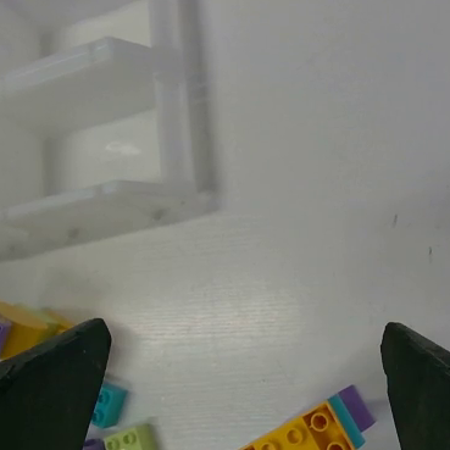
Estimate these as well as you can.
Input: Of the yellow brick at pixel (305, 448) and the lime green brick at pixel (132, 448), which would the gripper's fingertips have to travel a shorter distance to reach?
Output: The yellow brick.
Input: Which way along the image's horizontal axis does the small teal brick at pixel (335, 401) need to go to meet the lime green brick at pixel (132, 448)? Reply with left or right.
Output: Left.
